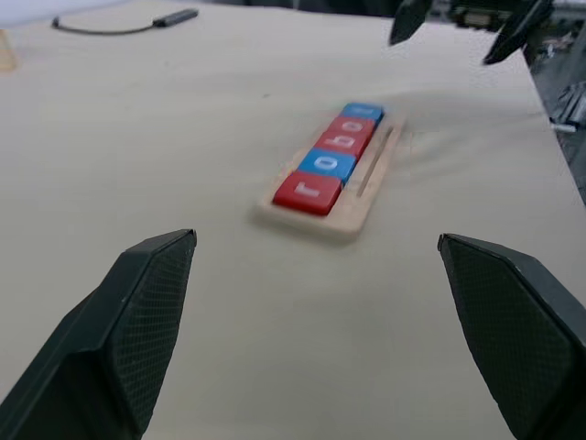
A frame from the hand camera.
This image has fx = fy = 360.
How far away from the viewer does the point at (x=371, y=141) sit? No need to be exact. About 29 centimetres.
How far away from the viewer does the point at (x=129, y=397) sit? No need to be exact. About 6 centimetres.
How far away from the viewer does the point at (x=515, y=402) sit? No need to be exact. About 7 centimetres.
How far away from the viewer does the point at (x=266, y=91) sit? No need to be exact. About 39 centimetres.
How far away from the viewer does the point at (x=491, y=282) sit? No need to be exact. About 8 centimetres.
How far away from the viewer does the point at (x=486, y=374) sit? No need to be exact. About 8 centimetres.
How far is the point at (x=507, y=302) to the point at (x=515, y=402)? No need to be exact. About 2 centimetres.
distance camera the point at (x=507, y=302)
No need to be exact. About 7 centimetres.
